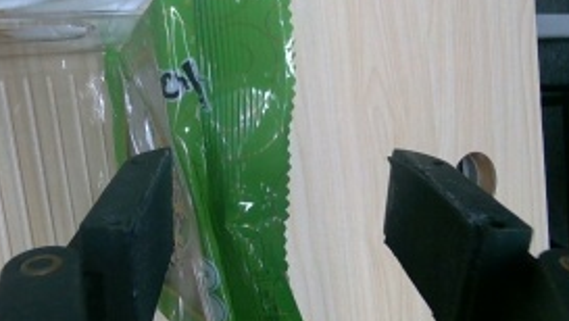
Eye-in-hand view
Input: How far into the scene is the packet at <238, 178>, counting from the camera?
Output: 8.6cm.
Input: Let me check the distance from the packet at <238, 178> to the spot at pixel <361, 119>.
Output: 22.4cm.
Input: How far does the camera sit from the spot at pixel <361, 119>?
Output: 30.0cm.
Input: Using depth, how far is the spot at pixel <488, 90> from the spot at pixel <96, 236>?
Output: 34.8cm.
Input: Of the two, the spot at pixel <488, 90> and the spot at pixel <503, 249>, which is closest to the camera?
Output: The spot at pixel <503, 249>.
Input: What's nearer the camera in this picture, the spot at pixel <240, 307> or the spot at pixel <199, 21>?
Output: The spot at pixel <199, 21>.
Input: distance from camera to the spot at pixel <96, 236>?
Output: 6.7cm.
Input: How far back from the lens is the spot at pixel <280, 132>?
Output: 8.7cm.
